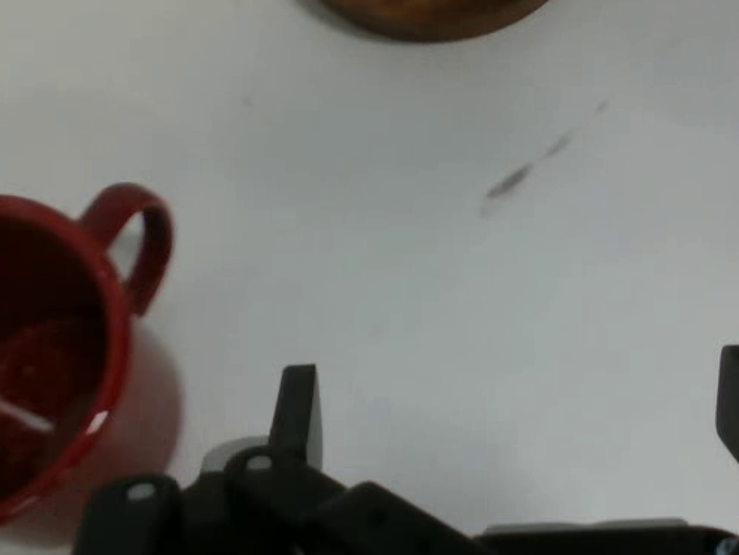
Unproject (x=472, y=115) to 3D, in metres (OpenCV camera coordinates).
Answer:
(0.041, -0.065, 0.360)

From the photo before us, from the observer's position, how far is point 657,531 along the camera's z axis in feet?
0.372

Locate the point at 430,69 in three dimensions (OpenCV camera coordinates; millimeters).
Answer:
(25, -85, 368)

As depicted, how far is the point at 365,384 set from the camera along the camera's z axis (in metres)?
0.323

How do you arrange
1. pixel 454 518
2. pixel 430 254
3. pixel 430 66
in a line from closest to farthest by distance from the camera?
pixel 454 518 < pixel 430 254 < pixel 430 66

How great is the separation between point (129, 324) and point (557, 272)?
16.2 cm

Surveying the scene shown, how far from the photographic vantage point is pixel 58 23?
0.382 meters

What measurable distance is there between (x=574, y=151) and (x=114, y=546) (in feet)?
0.902

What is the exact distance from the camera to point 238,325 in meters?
0.332

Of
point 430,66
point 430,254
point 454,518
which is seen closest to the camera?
point 454,518

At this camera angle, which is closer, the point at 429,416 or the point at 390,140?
the point at 429,416

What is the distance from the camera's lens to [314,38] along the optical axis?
1.231 ft

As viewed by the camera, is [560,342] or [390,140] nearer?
[560,342]

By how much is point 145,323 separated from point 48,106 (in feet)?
0.342

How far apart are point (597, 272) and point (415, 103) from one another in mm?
99

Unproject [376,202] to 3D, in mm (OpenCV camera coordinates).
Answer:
(3, -29, 348)

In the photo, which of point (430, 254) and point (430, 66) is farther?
point (430, 66)

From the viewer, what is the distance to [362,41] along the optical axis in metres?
0.374

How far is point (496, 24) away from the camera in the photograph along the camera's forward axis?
0.370 metres

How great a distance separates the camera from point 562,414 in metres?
0.317

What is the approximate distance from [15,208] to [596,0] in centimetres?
24.8

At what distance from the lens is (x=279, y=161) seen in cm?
35.5

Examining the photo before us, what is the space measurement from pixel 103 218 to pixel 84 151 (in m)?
0.101
